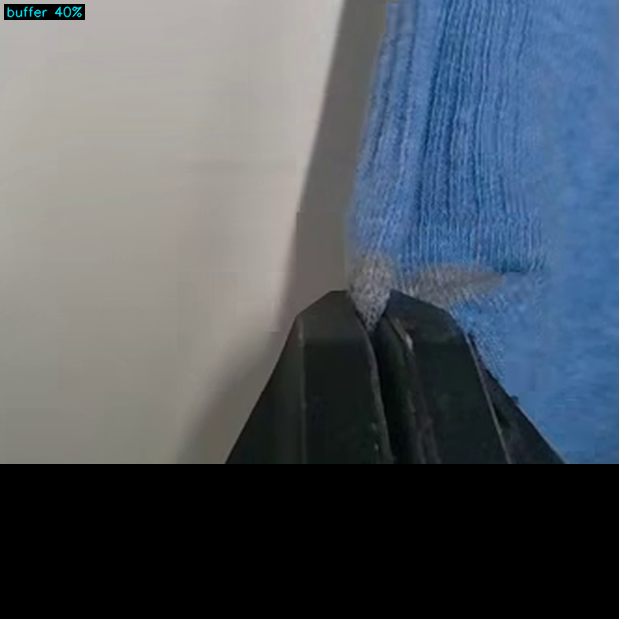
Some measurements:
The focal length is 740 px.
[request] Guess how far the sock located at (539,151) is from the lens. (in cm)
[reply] 12.1
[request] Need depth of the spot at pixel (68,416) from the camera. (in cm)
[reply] 9.7
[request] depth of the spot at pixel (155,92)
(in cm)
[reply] 12.0
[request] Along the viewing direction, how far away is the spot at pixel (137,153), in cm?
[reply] 11.5
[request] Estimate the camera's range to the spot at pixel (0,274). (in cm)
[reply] 10.3
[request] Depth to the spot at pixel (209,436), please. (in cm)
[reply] 10.0
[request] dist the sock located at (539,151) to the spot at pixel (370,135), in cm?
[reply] 3.0
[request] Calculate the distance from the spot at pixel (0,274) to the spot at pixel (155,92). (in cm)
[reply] 3.8
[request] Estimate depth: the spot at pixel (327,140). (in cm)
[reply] 12.3
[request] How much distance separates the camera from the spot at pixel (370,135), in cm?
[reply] 11.1
